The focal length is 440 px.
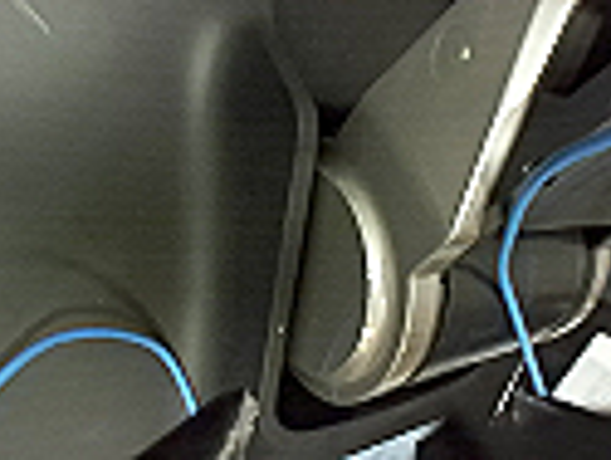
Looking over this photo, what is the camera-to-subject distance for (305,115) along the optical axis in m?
0.184

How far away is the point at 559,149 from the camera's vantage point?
0.138m

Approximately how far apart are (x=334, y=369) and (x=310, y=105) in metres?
0.114

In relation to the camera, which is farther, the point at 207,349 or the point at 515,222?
the point at 207,349

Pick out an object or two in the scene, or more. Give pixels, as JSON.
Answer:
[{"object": "blue cable", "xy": [505, 256]}]

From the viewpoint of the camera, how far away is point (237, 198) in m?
0.202

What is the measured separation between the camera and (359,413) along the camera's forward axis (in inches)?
10.38

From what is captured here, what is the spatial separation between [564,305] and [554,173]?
12.5 cm

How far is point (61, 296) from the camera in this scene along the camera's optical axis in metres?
0.183

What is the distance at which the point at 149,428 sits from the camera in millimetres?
215

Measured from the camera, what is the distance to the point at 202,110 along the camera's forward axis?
0.646 ft

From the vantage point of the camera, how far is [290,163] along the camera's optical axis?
186 millimetres

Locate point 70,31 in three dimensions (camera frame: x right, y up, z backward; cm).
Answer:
(-9.0, 7.6, -16.8)

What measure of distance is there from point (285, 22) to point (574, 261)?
0.205 m

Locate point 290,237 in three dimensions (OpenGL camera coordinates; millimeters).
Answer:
(-6, -3, -193)

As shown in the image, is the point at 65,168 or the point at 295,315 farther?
the point at 295,315

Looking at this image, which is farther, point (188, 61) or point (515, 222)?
point (188, 61)

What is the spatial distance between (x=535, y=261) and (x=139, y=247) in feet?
0.604
